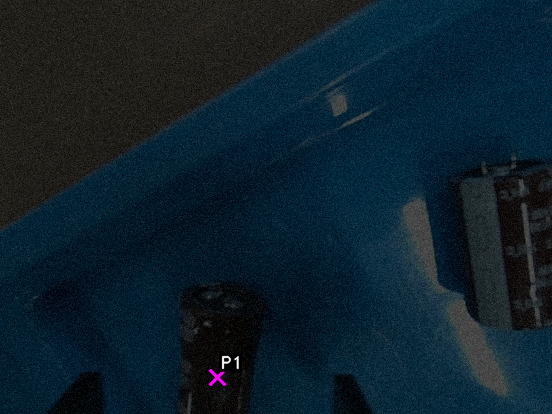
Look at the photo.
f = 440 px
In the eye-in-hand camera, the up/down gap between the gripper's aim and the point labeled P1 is 2.0 cm up.
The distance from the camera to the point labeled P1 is 13.7 cm.
